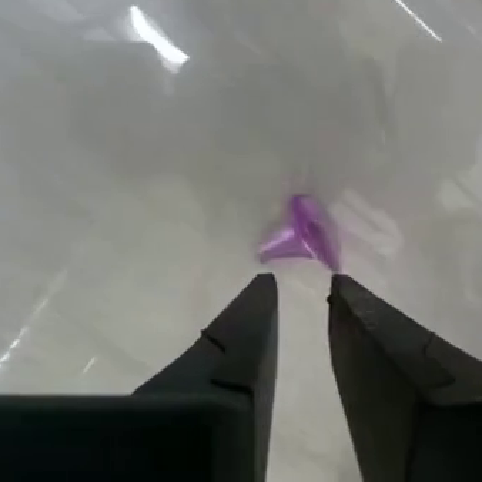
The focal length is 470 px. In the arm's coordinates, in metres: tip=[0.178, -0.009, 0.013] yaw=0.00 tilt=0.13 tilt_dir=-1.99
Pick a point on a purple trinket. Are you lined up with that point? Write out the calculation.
Purple trinket: pixel (298, 236)
Going straight down, the gripper lands at: (312, 252)
Gap right in the image ~ -0.004 m
Gap up in the image ~ 0.005 m
Image right, in the arm's axes = (cos(yaw), sin(yaw)) = (cos(0.00), sin(0.00)) = (1.000, 0.000)
Image up, in the arm's axes = (-sin(yaw), cos(yaw)) = (0.000, 1.000)
Move = gap right * image right + gap up * image up = -0.004 * (1.000, 0.000) + 0.005 * (0.000, 1.000) = (-0.004, 0.005) m
Target = tip + move = (0.178, -0.009) + (-0.004, 0.005) = (0.174, -0.004) m
Length of the move = sqrt((-0.004)**2 + 0.005**2) = 0.006 m
Lined up (within 0.02 m)? 0.006 < 0.02, so yes
